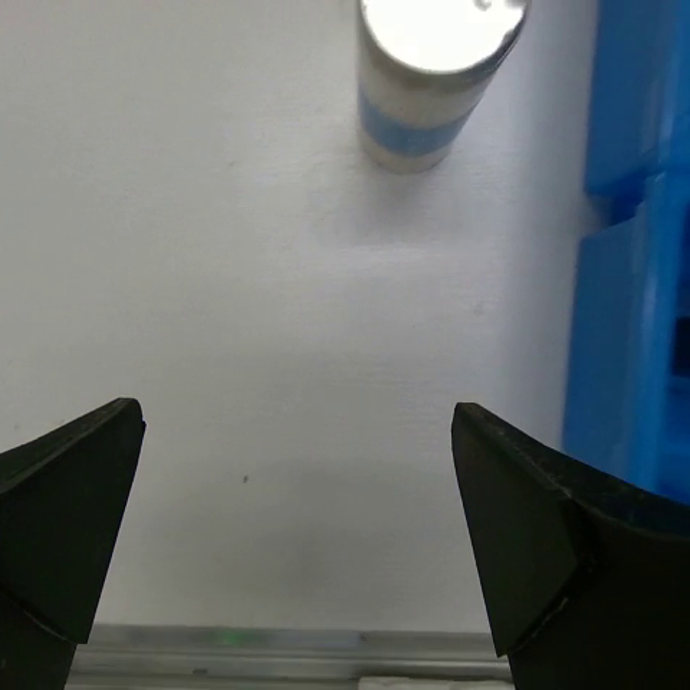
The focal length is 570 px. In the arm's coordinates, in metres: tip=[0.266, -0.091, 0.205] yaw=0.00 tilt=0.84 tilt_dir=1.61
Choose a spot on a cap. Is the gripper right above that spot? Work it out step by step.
Cap: pixel (434, 36)
Where the gripper would land: (321, 364)
Gap right in the picture: about 0.044 m
Gap up in the picture: about 0.120 m
Picture right, in the arm's axes = (cos(yaw), sin(yaw)) = (cos(0.00), sin(0.00)) = (1.000, 0.000)
Picture up, in the arm's axes = (-sin(yaw), cos(yaw)) = (0.000, 1.000)
Move = gap right * picture right + gap up * picture up = 0.044 * (1.000, 0.000) + 0.120 * (0.000, 1.000) = (0.044, 0.120) m
Goal = tip + move = (0.266, -0.091) + (0.044, 0.120) = (0.310, 0.029) m
Length of the move = sqrt(0.044^2 + 0.120^2) = 0.128 m
Lined up (within 0.02 m)? 0.128 >= 0.02, so no
